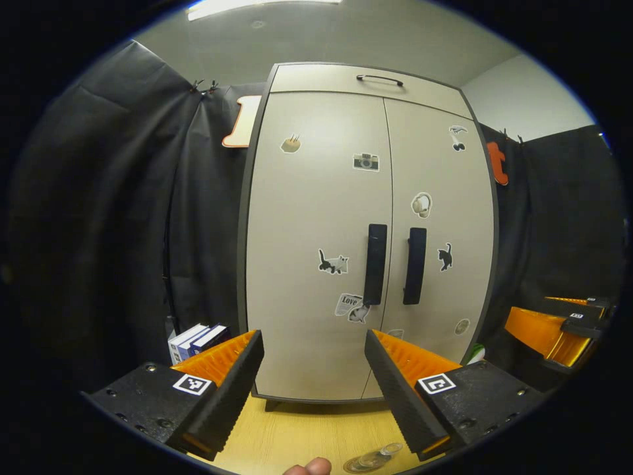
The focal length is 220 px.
What is the depth value of the spot at pixel <469, 281> in mm? Roughly is fine. Format: JSON
Answer:
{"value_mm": 322}
From where this photo was taken, how far away is the spot at pixel <432, 304> in mm? Roughly is fine. Format: JSON
Answer:
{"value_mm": 328}
Does the spot at pixel <474, 243> fall at a range of less than 800 mm from the camera? Format: JSON
Answer:
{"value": true}
